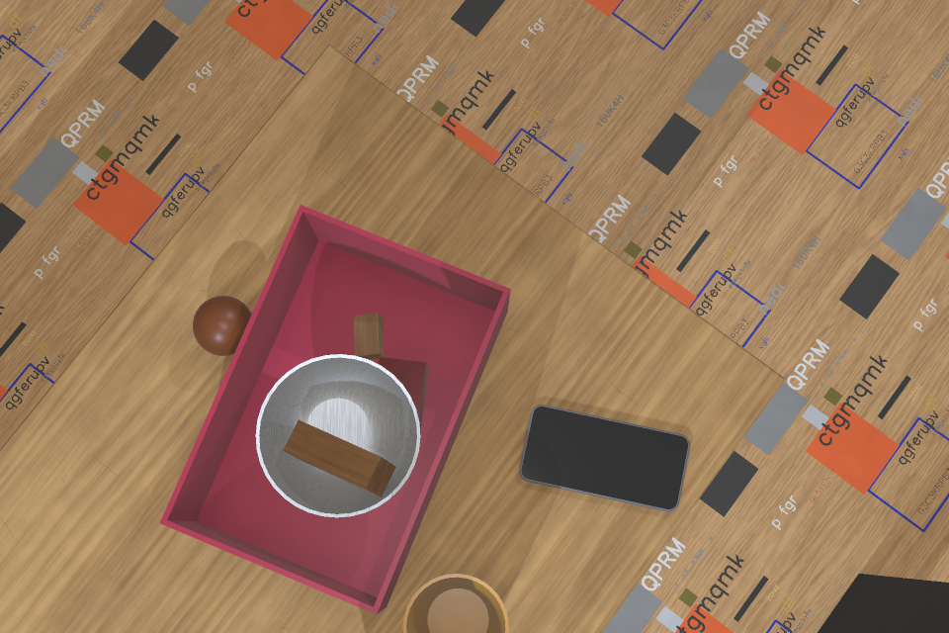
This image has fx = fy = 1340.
How far is the phone at pixel x=604, y=458 from where the picture was taken?
A) 2.3m
B) 0.7m
C) 1.3m
C

does the ball at pixel x=220, y=324 exceed 2.4m in distance from the camera
A) No
B) Yes
A

whats closer to the camera the block at pixel x=369, y=336 or pixel x=641, y=78
A) the block at pixel x=369, y=336
B) pixel x=641, y=78
A

